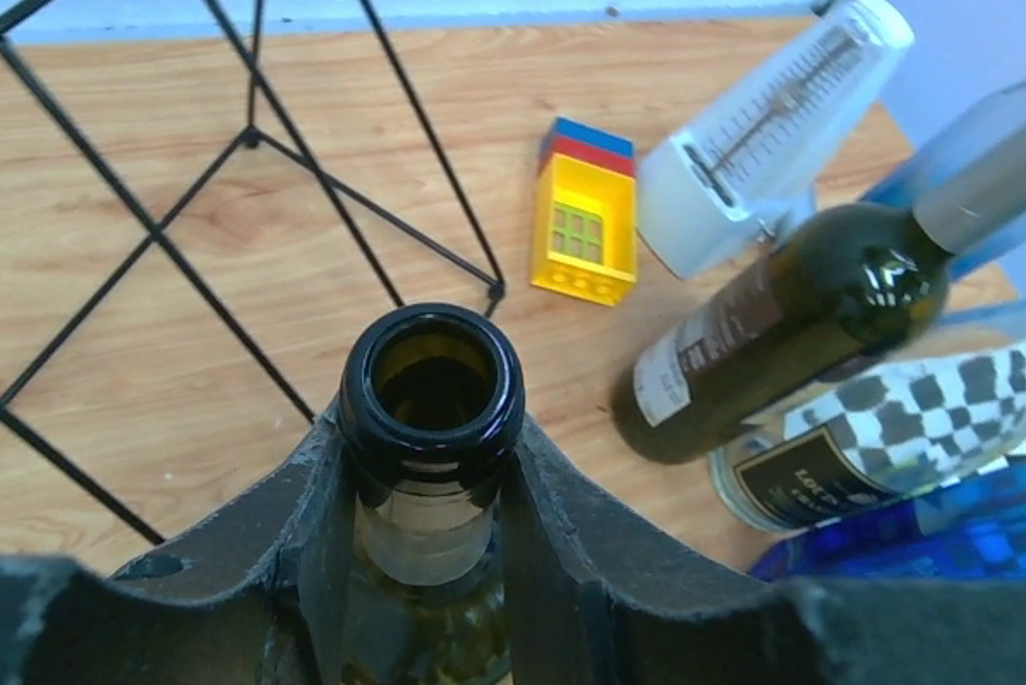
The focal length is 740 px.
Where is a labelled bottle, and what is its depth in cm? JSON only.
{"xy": [836, 297], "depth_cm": 32.4}
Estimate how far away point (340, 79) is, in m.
0.549
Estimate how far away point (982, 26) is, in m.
0.716
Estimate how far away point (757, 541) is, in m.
0.473
